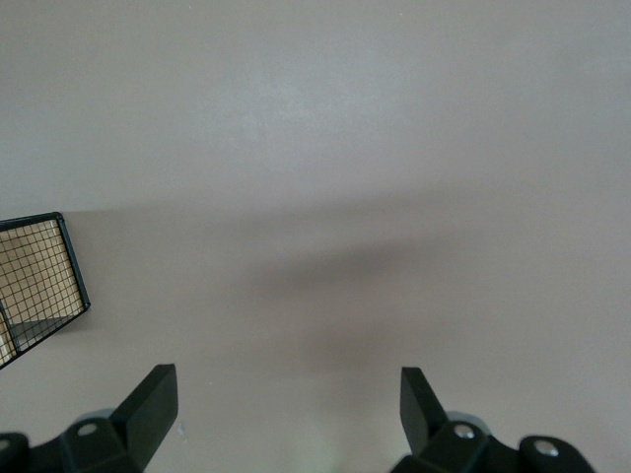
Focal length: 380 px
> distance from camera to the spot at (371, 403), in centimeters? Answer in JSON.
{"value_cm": 64.7}
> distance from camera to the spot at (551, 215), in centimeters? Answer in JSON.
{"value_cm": 57.3}
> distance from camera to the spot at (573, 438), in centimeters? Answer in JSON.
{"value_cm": 66.6}
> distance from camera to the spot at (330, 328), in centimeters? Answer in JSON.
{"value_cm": 61.5}
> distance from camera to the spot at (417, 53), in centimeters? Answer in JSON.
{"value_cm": 52.1}
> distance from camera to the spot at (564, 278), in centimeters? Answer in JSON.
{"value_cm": 59.7}
